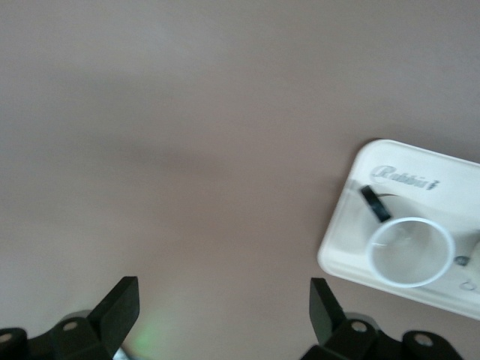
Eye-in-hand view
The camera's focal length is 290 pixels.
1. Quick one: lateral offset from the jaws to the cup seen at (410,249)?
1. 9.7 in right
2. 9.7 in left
1.
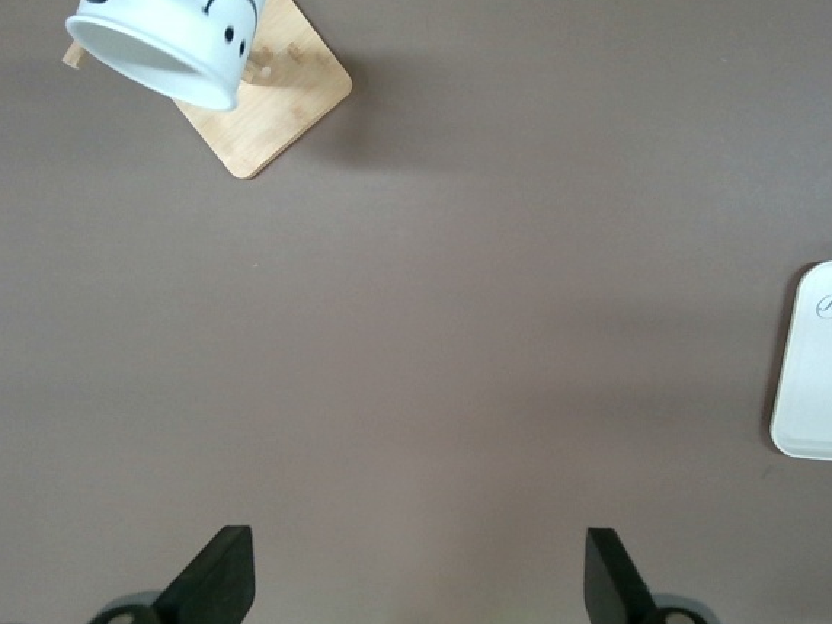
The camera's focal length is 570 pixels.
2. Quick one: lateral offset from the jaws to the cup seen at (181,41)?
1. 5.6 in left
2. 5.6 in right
1.
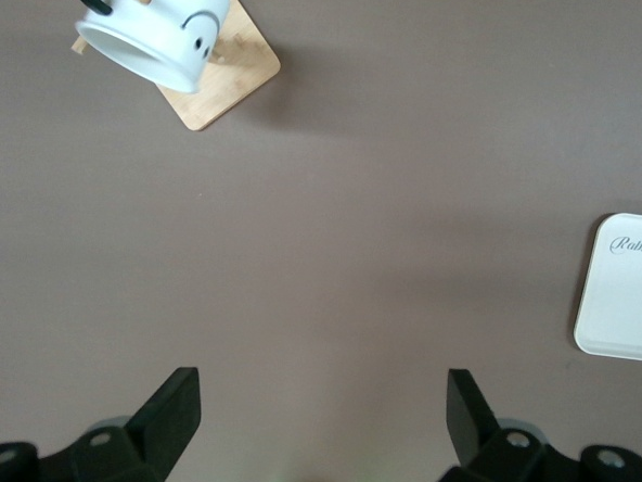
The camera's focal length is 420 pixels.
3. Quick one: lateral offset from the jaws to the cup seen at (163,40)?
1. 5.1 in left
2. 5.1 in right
1.
